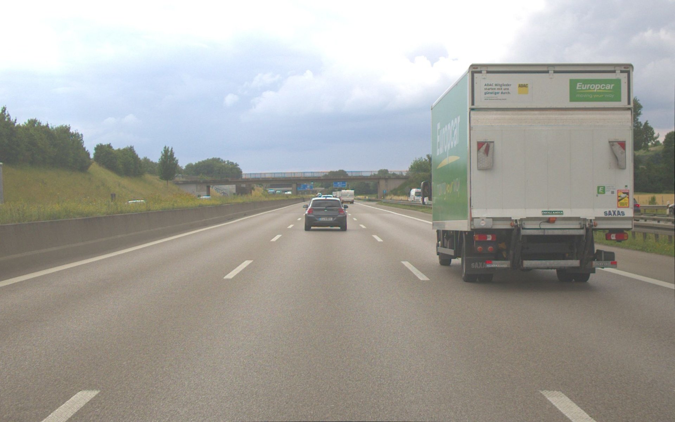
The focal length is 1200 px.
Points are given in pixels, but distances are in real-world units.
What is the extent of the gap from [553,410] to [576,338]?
4350mm

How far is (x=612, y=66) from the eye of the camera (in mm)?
17333

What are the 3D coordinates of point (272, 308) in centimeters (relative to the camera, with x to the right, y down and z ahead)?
(-82, 132, 1575)

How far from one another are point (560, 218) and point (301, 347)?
21.3ft

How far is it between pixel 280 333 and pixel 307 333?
0.95ft

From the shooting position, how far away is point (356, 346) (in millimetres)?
11938

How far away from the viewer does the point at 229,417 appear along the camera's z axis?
323 inches

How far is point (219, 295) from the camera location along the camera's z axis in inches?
694

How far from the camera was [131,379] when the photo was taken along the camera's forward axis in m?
9.88

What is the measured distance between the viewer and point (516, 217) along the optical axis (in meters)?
17.2

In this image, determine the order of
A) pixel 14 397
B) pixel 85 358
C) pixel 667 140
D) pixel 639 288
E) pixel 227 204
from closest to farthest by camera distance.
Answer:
pixel 14 397 < pixel 85 358 < pixel 667 140 < pixel 639 288 < pixel 227 204

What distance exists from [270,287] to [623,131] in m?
5.98

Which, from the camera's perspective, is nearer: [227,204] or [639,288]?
[639,288]

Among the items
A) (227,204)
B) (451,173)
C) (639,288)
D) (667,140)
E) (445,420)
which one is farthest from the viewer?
(227,204)

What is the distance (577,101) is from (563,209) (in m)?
1.57

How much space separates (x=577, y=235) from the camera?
56.4 feet

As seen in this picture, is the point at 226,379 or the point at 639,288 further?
the point at 639,288

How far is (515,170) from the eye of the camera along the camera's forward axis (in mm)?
17260

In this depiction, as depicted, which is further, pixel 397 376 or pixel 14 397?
pixel 397 376

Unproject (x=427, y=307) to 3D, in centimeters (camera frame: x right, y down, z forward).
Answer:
(123, 133, 1596)

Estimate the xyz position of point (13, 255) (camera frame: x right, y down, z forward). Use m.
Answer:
(-6.10, 0.92, 22.89)

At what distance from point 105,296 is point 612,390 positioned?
971 centimetres

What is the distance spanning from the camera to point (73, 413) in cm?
838
